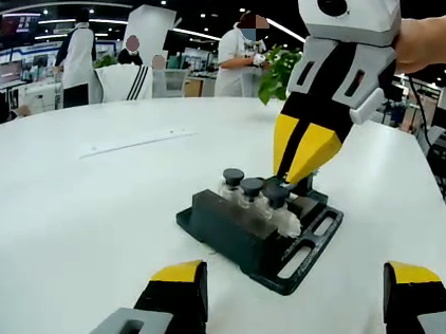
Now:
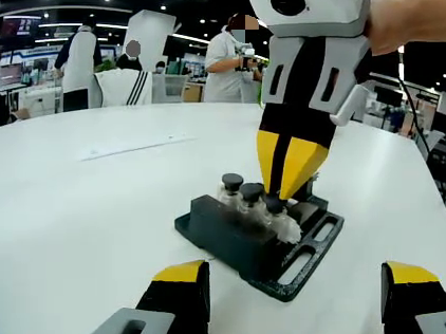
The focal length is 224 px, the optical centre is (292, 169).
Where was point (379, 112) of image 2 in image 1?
[381, 107]
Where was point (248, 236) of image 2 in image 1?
[249, 230]
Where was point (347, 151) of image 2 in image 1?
[349, 146]
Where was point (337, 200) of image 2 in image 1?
[337, 195]
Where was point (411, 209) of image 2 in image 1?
[411, 205]
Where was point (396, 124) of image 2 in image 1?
[397, 119]
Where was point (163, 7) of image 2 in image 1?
[163, 2]
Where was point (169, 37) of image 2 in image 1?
[170, 32]
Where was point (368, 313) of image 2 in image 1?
[369, 310]
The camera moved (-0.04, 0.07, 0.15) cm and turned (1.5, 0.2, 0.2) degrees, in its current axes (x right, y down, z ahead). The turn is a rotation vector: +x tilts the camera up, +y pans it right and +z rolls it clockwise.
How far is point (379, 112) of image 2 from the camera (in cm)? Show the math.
Same point in image 1: (381, 107)
Lens distortion: too large to triangulate
Estimated depth: about 545.4 cm
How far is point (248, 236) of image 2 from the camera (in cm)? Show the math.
Same point in image 1: (249, 230)
Lens distortion: small
With the camera's turn undone = (249, 230) rotated by (-1.5, -0.2, -0.2) degrees = (248, 237)
Shift in y = 237 - 236 = 1 px, too small to triangulate
Estimated depth: about 15.3 cm
